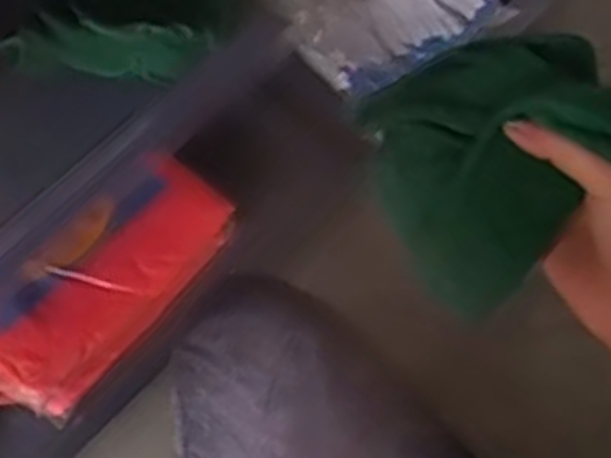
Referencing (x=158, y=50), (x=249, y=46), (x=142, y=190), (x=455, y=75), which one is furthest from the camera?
(x=249, y=46)

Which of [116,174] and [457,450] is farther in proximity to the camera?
[116,174]

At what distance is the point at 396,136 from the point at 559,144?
0.303 feet

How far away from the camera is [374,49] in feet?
3.094

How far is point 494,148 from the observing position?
44.3 centimetres

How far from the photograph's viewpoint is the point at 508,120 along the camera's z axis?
43.7cm

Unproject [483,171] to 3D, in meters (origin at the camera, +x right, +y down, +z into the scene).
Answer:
(0.082, -0.026, 0.454)

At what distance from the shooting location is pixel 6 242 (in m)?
0.800

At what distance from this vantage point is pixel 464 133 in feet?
1.576

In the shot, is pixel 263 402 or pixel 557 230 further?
pixel 263 402

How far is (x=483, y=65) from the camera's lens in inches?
19.06

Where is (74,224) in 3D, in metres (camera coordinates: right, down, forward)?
(-0.198, -0.003, 0.831)

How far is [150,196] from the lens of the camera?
86.5cm

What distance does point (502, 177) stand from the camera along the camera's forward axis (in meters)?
0.451

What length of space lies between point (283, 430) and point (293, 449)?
0.011m

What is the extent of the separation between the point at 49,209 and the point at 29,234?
2.8cm

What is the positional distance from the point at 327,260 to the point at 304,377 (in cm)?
57.2

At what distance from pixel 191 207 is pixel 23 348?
19.1 cm

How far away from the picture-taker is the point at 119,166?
852 mm

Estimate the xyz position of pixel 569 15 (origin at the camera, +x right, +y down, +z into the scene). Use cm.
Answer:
(38.6, -31.3, 145.4)

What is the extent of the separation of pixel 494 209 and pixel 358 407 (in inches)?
5.59

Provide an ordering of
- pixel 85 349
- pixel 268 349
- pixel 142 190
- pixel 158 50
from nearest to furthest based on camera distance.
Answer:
pixel 268 349 → pixel 158 50 → pixel 85 349 → pixel 142 190

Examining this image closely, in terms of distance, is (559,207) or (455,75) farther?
(455,75)
